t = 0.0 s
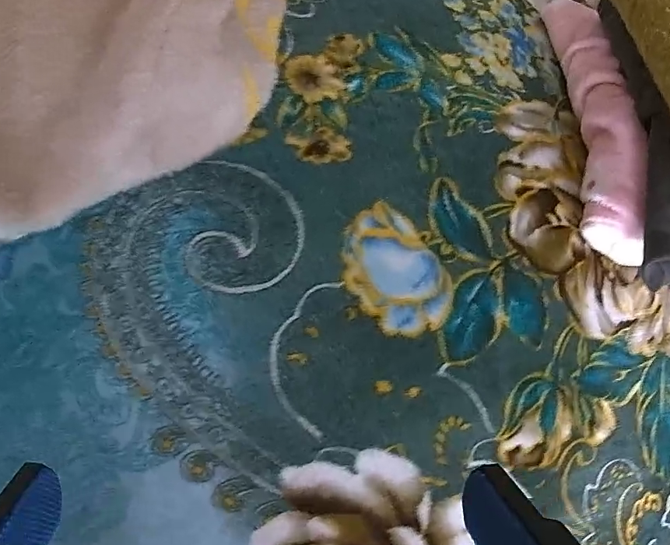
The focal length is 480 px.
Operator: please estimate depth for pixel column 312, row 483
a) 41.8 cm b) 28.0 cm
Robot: b
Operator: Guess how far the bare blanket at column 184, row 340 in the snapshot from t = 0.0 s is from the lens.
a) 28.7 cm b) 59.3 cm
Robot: a
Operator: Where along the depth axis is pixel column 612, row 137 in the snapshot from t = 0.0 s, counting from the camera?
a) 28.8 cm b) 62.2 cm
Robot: a
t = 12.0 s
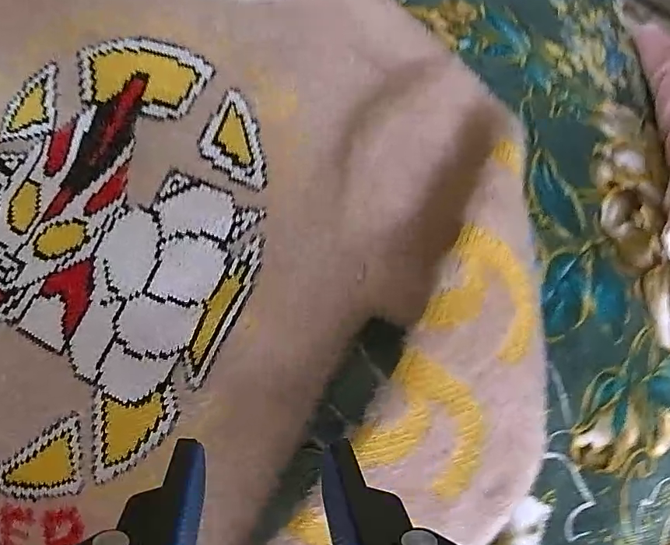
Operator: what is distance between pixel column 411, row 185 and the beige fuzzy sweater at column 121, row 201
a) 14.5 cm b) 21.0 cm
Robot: a
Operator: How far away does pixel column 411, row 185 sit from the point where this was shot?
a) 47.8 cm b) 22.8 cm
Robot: b
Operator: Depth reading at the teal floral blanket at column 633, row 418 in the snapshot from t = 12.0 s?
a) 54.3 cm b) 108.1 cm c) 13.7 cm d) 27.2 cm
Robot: d
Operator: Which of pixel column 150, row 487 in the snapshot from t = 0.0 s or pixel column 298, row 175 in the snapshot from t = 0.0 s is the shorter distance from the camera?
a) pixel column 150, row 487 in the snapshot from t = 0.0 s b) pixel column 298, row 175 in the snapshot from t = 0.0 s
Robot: a
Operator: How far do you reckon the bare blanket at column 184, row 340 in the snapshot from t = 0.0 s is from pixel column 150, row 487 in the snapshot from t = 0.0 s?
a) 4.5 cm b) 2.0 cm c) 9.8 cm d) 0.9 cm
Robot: c
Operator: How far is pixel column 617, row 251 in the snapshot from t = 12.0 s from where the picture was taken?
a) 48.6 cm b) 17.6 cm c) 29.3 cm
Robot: c
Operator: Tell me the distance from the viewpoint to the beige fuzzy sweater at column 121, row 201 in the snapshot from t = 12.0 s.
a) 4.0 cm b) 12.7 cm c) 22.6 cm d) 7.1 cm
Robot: c
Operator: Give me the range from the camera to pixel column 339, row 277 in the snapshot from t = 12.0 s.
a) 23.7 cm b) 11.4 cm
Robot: a
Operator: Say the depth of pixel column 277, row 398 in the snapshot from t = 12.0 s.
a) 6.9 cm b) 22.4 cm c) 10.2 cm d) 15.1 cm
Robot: b
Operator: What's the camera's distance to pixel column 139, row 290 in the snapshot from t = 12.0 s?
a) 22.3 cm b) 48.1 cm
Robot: a
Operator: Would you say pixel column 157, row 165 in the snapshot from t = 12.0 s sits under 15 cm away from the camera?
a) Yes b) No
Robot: b
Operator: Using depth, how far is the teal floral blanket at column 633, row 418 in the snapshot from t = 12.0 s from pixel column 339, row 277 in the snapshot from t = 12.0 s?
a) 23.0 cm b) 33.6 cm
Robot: a
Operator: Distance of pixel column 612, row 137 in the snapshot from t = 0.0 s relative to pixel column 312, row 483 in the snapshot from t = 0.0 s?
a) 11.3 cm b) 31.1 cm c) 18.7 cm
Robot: b
